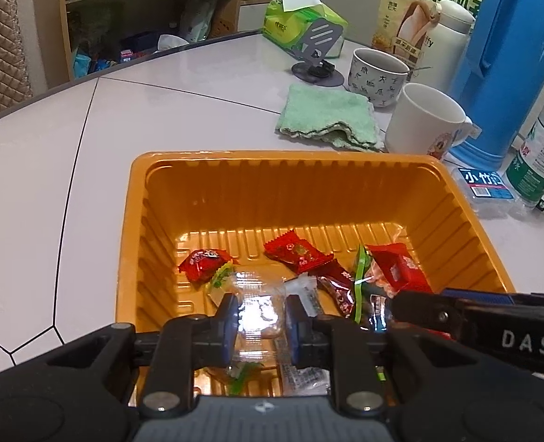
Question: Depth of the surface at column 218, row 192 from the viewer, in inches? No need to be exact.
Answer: 11 in

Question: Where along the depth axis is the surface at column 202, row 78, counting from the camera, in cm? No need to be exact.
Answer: 47 cm

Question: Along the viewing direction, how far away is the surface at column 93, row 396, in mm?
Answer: 56 mm

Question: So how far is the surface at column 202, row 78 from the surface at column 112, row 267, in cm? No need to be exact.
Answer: 33 cm

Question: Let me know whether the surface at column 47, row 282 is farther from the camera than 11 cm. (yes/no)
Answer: Yes

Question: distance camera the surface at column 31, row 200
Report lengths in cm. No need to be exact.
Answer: 28 cm

